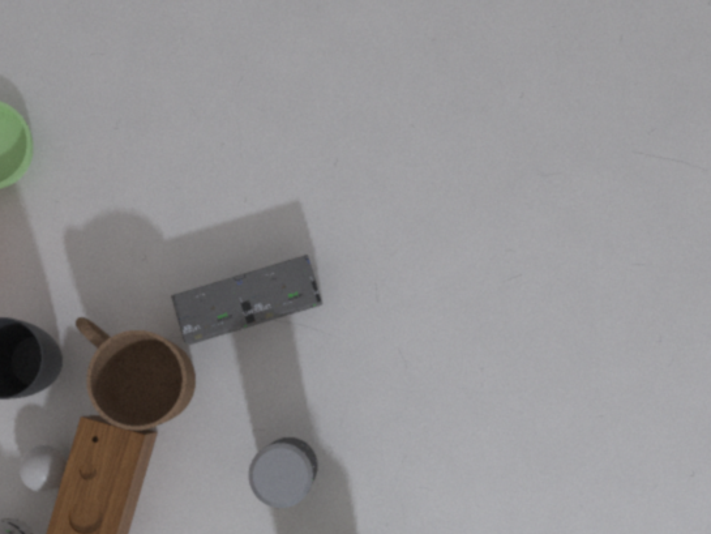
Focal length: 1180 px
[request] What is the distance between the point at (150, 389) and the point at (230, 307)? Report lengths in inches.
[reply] 4
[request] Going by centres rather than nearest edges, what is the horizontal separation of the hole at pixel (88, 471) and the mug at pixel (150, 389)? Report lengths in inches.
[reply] 4
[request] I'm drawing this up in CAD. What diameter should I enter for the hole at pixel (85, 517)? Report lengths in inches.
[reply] 1
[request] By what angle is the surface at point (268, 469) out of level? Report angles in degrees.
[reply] 0
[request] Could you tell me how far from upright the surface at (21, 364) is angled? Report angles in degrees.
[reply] 90
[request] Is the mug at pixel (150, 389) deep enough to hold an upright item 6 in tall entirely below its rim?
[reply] Nope.
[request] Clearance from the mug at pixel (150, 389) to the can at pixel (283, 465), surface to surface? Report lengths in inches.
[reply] 3
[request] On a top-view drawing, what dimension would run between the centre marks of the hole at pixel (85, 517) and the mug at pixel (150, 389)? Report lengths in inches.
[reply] 5
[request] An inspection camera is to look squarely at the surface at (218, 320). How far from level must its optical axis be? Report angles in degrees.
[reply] 90
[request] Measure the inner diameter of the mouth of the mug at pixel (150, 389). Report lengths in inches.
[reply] 3
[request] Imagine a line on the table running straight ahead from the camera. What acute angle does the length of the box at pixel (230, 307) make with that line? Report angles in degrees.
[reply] 73
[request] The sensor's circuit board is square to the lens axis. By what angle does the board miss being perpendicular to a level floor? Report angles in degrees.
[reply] 84
